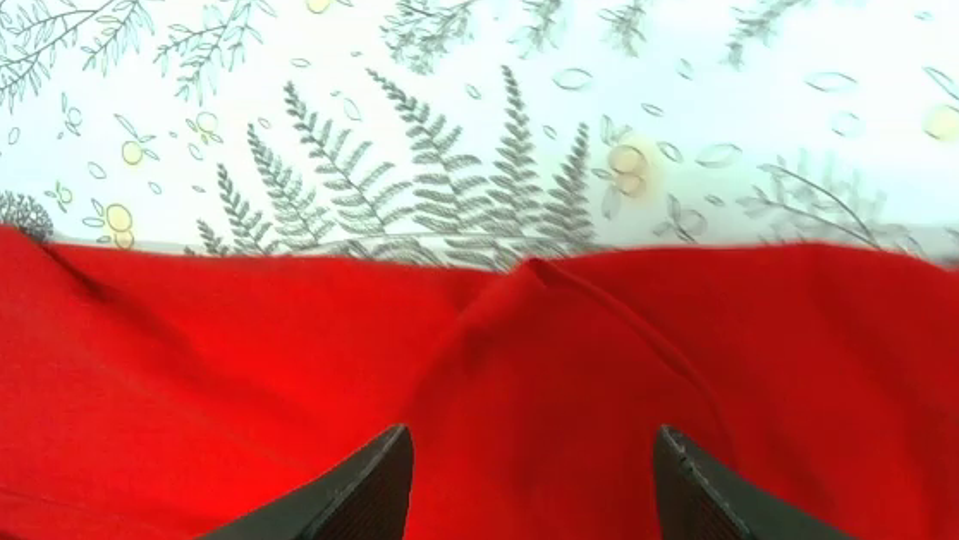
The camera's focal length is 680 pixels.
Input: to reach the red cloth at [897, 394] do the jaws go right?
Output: yes
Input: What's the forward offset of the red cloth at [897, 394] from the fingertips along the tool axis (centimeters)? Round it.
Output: 2 cm
